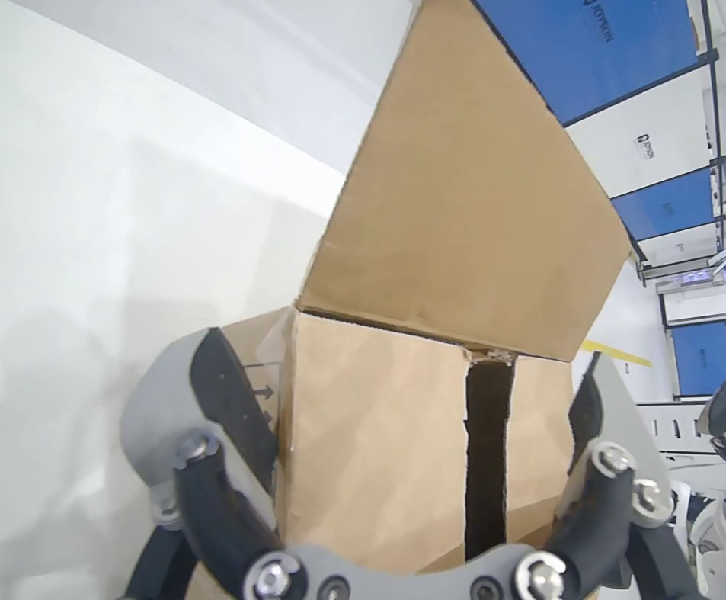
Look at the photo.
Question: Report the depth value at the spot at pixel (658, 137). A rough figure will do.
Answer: In camera coordinates, the spot at pixel (658, 137) has a depth of 263 cm.

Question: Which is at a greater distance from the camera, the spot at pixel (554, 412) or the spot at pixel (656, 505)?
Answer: Of the spot at pixel (554, 412) and the spot at pixel (656, 505), the more distant from the viewpoint is the spot at pixel (554, 412).

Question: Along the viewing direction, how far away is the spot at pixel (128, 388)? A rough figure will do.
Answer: From where the picture was taken, the spot at pixel (128, 388) is about 24 cm away.

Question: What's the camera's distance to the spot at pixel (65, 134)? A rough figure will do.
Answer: The distance from the camera to the spot at pixel (65, 134) comes out to 24 cm.

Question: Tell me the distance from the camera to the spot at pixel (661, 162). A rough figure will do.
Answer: Measured from the camera, the spot at pixel (661, 162) is 288 cm away.

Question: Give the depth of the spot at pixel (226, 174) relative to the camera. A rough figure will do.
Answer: The depth of the spot at pixel (226, 174) is 31 cm.

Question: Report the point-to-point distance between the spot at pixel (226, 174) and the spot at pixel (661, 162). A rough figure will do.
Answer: Taking depth into account, the spot at pixel (226, 174) and the spot at pixel (661, 162) are 386 cm apart.

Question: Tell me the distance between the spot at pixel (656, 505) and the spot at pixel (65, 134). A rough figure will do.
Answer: Measured in 3D, the distance from the spot at pixel (656, 505) to the spot at pixel (65, 134) is 34 cm.

